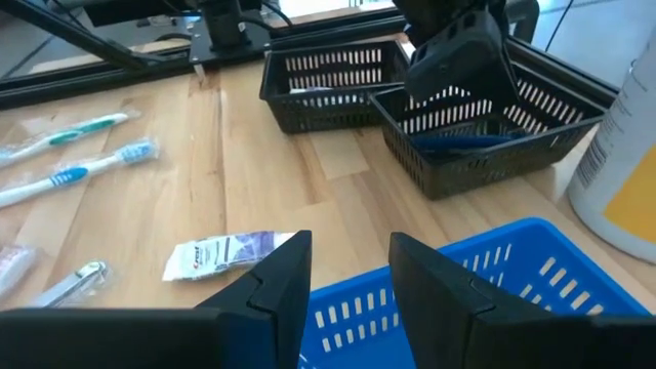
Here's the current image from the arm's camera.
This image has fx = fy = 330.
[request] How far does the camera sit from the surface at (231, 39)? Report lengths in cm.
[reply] Estimated at 50.3 centimeters.
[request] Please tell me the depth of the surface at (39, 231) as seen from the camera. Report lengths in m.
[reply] Around 0.290 meters.
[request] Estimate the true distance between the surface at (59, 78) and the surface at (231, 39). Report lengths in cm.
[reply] Best guess: 27.0 centimeters.
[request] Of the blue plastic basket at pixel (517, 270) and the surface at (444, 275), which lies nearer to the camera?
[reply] The surface at (444, 275) is nearer the lens.
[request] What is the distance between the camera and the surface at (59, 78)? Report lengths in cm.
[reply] Around 50.5 centimeters.
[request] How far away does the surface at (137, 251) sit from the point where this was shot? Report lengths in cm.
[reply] Estimated at 26.3 centimeters.
